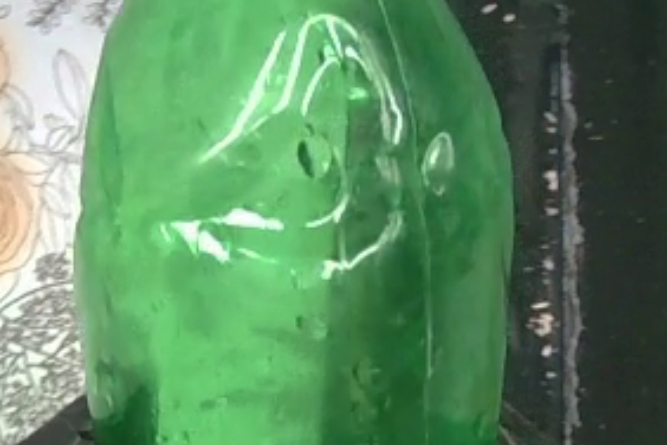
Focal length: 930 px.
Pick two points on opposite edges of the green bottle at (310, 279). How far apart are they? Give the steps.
Actual size ≈ 4.9 cm
Edge pixels: (79, 279), (504, 279)
Size in the image = 504 - 79 = 425 px
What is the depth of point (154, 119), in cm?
9.8
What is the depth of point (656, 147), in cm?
34.7
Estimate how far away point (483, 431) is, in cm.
11.3
